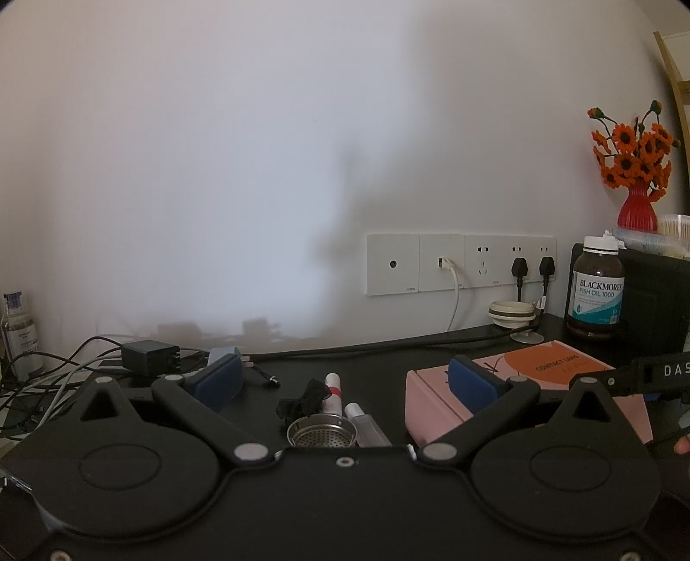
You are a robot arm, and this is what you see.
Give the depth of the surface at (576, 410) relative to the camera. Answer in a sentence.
I'd estimate 66 mm.
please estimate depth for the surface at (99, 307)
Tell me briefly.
Approximately 371 mm.
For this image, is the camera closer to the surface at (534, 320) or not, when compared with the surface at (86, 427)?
No.
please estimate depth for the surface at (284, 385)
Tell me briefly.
Approximately 339 mm.
